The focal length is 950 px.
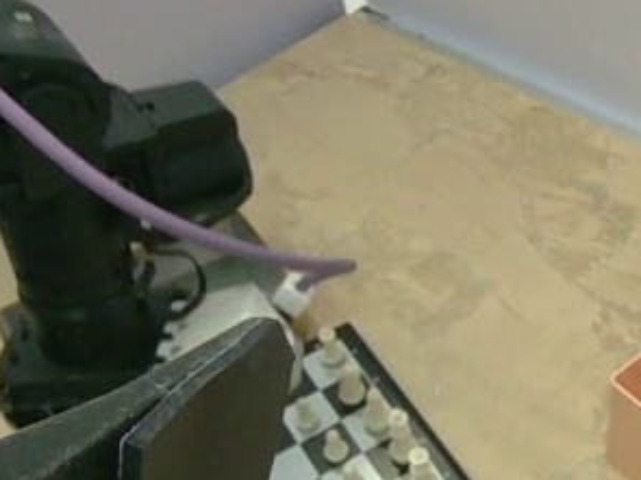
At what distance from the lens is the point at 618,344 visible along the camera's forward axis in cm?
68.2

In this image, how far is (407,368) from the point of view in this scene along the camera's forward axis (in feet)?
2.31

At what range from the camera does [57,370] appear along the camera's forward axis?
1.782ft

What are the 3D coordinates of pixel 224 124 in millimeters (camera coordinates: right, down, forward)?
(-46, -60, 525)

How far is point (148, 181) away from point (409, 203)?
1.219ft

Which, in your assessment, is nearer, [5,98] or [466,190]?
[5,98]

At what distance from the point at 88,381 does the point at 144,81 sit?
19.72 inches

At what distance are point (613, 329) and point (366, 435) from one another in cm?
20.3

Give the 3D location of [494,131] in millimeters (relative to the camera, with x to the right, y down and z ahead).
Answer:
(164, -103, 885)

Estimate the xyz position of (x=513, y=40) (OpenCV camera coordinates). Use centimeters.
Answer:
(19.2, -20.1, 93.2)

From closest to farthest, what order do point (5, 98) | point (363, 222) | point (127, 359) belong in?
point (5, 98), point (127, 359), point (363, 222)

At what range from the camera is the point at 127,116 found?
50.0 centimetres

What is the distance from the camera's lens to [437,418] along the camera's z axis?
66.8cm

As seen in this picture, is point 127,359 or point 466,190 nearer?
point 127,359

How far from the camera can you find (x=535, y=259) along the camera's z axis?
2.489 feet

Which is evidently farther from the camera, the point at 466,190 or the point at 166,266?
the point at 466,190

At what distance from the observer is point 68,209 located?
1.586 ft

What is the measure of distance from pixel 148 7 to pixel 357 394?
463mm

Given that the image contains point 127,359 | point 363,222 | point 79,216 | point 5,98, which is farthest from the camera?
point 363,222

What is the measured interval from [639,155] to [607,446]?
0.33 m

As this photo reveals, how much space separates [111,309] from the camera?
52.4 centimetres

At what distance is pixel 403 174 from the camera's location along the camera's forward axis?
0.86m

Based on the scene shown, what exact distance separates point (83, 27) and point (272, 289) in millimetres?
454
